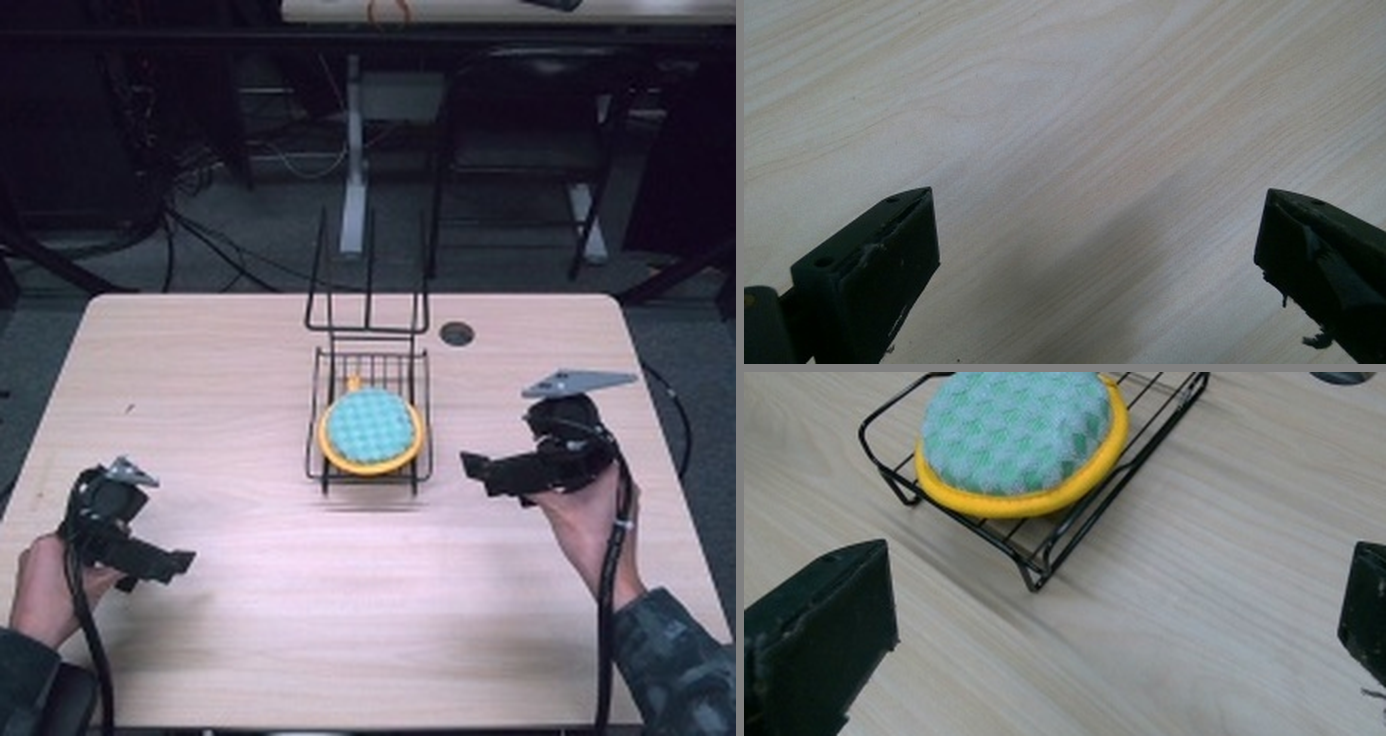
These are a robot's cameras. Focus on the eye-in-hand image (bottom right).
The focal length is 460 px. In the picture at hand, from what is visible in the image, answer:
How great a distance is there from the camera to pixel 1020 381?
25.1 cm

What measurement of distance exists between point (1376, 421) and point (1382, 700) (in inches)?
7.18

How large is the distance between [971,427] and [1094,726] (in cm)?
16.2

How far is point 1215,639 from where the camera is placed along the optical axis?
234 millimetres

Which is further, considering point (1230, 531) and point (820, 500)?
point (820, 500)

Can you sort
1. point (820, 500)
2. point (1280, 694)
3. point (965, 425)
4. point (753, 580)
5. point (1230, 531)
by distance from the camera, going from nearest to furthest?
point (1280, 694)
point (965, 425)
point (1230, 531)
point (753, 580)
point (820, 500)

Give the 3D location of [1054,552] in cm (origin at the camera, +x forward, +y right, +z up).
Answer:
(27.1, -0.6, 0.1)

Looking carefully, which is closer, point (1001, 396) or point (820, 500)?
point (1001, 396)

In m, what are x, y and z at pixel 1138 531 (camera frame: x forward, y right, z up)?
(0.270, 0.044, 0.013)

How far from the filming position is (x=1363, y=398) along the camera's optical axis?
30.0 centimetres

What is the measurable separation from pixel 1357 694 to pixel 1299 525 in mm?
94

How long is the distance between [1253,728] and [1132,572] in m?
0.096

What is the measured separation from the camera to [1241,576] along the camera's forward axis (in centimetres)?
24.8

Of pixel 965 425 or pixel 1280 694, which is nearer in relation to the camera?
pixel 1280 694

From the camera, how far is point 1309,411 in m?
0.300

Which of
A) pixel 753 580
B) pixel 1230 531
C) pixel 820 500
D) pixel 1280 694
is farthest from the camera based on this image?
pixel 820 500

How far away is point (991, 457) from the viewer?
0.229 m

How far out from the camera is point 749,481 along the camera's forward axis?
0.336 metres

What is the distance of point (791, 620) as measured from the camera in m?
0.063

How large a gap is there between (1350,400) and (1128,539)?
187 millimetres

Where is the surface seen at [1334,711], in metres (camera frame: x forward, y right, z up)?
(0.210, 0.123, -0.072)

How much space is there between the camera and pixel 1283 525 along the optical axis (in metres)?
0.260

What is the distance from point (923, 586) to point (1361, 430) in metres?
0.292
